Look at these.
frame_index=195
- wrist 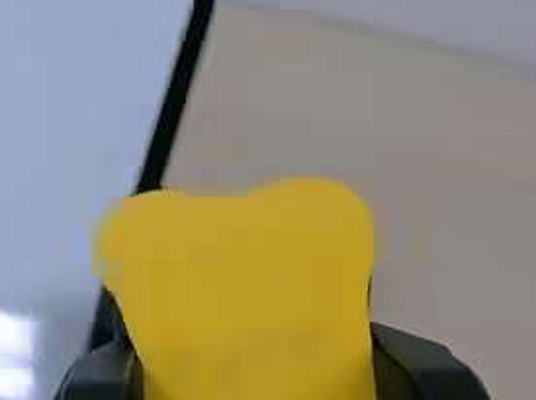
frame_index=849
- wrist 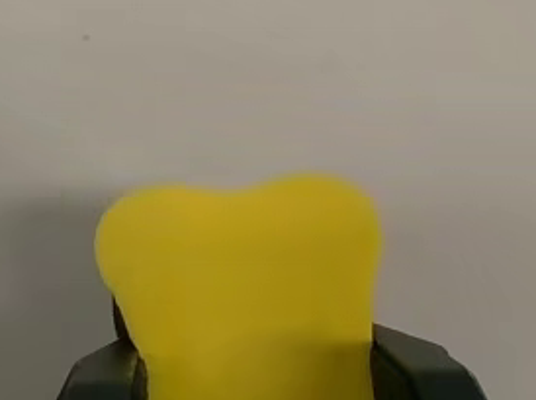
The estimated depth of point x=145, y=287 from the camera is 0.090 m.
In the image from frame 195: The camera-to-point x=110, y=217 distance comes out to 0.103 m.
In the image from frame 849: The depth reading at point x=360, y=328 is 0.093 m.
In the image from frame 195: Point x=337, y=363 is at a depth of 0.092 m.
